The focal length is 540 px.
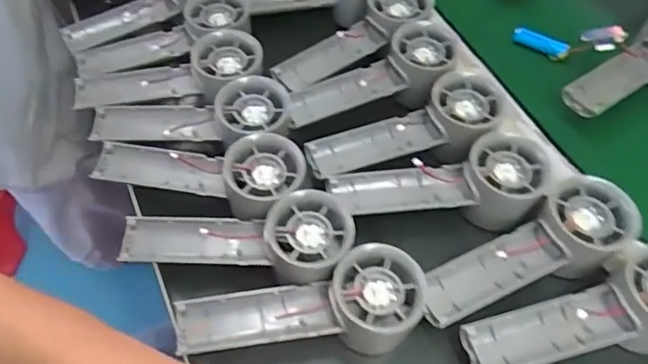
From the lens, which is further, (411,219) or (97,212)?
(97,212)

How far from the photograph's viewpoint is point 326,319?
0.356 meters

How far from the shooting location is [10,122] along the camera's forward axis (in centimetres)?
57.1

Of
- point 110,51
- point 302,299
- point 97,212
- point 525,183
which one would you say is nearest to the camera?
point 302,299

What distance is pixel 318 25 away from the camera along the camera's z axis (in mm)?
491

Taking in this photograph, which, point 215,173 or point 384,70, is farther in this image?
point 384,70

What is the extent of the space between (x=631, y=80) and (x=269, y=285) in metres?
0.363

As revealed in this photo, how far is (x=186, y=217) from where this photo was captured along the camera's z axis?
15.17 inches

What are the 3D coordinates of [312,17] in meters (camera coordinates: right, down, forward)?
(-0.011, -0.155, 0.501)

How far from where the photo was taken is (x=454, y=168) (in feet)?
1.386

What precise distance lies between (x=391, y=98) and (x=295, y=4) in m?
0.142

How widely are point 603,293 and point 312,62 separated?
11.13 inches

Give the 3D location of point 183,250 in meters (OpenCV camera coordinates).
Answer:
(-0.100, 0.049, 0.380)

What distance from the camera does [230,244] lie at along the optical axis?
379 millimetres

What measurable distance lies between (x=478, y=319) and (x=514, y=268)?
0.183 ft

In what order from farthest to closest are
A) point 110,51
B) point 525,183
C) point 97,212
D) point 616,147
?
1. point 97,212
2. point 616,147
3. point 110,51
4. point 525,183

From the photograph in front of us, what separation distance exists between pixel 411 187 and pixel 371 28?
167 millimetres

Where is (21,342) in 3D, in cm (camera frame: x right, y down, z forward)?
(-15.2, 8.1, 26.5)

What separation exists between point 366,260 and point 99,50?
0.986ft

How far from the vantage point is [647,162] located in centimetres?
53.5

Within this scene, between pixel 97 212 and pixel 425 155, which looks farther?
pixel 97 212

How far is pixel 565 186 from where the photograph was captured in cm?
39.4

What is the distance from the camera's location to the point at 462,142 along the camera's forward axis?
1.386 feet
